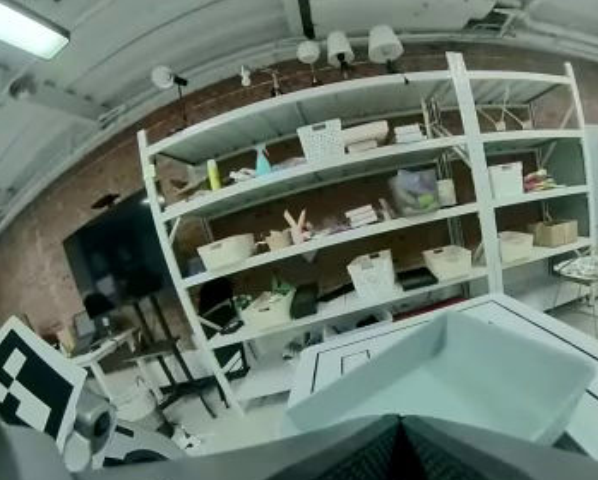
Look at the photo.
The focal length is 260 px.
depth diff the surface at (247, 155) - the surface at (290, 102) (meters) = 0.74
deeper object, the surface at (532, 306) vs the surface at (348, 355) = surface at (532, 306)
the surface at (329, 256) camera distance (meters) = 2.21
